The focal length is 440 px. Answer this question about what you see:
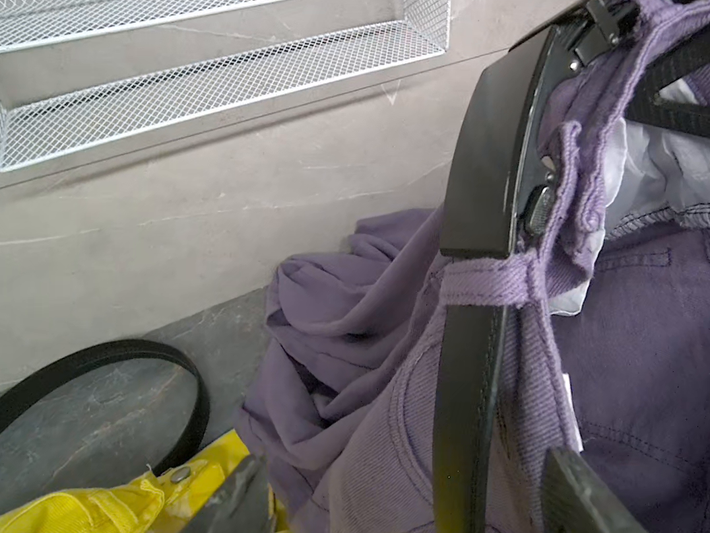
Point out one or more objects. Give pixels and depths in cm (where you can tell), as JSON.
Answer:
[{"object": "black belt", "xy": [471, 401]}, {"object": "belt buckle", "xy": [593, 28], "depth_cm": 11.7}]

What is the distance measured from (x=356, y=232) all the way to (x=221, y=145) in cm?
23.6

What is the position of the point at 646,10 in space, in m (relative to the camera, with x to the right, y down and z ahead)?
(0.089, -0.073, 0.121)

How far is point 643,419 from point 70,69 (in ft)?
1.796

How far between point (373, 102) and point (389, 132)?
0.163 ft

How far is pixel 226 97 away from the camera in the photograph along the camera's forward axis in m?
0.425

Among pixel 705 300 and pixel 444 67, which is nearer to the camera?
pixel 705 300

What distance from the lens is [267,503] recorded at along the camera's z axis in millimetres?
92

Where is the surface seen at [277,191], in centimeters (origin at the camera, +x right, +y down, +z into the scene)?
(-10.2, -9.8, 61.6)

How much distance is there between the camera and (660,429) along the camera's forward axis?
19.0 cm

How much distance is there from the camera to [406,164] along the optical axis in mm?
667

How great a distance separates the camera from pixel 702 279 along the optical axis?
17.8 cm

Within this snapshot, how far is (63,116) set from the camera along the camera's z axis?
1.419 ft

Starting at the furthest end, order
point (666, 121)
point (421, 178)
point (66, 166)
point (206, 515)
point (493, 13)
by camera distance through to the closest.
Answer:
point (421, 178)
point (493, 13)
point (66, 166)
point (666, 121)
point (206, 515)

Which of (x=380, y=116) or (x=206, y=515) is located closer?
(x=206, y=515)

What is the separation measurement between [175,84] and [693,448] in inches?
19.29

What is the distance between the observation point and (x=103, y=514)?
37.1 centimetres

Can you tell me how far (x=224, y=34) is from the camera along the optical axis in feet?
1.595
